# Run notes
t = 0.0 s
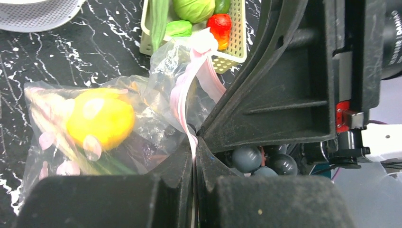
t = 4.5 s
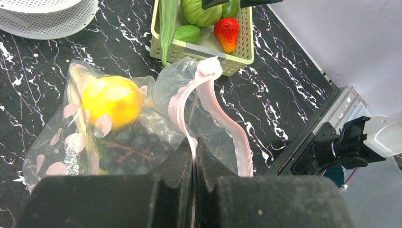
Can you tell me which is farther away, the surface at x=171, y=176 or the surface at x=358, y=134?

The surface at x=358, y=134 is the farther one.

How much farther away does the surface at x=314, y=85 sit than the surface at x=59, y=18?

I'd say 21.0 cm.

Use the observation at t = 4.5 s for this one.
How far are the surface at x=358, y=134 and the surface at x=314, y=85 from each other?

roughly 23.5 cm

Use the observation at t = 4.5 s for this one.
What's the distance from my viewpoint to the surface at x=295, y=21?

Around 64.1 cm.

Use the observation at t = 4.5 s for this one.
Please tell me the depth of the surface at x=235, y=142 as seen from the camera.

I'd say 18.9 cm.

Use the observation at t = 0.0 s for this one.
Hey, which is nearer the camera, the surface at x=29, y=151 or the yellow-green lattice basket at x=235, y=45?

The surface at x=29, y=151 is nearer.

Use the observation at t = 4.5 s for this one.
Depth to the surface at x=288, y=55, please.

It's 58.7 cm away.

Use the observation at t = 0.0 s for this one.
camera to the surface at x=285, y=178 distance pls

The camera is 3.3 cm from the surface at x=285, y=178.

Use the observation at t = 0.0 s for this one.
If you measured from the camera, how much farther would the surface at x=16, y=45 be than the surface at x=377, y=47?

22.6 cm more distance.

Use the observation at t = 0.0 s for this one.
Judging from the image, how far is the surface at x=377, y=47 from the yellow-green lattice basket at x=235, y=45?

It comes to 35.9 cm.

